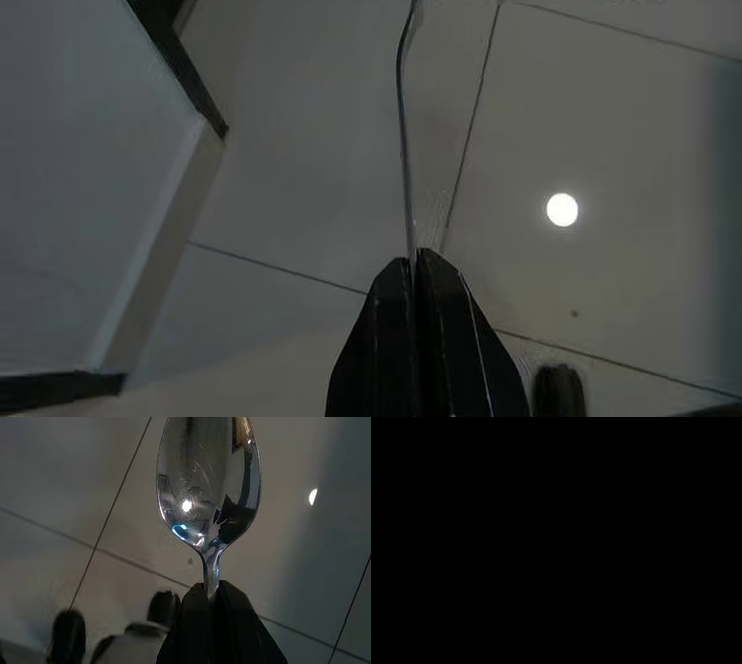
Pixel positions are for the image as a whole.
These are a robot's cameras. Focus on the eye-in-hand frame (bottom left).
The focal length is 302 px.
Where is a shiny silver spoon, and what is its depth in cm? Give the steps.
Pixel: (208, 472)
Edges: (157, 488), (260, 488)
Size in pixels = 260 - 157 = 103 px
Real size ~ 4.0 cm
Depth = focal length * real size / size in pixels = 302 * 4.0 / 103 = 11.7 cm
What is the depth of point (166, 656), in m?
0.075
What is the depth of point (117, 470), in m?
0.692
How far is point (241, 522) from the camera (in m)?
0.114
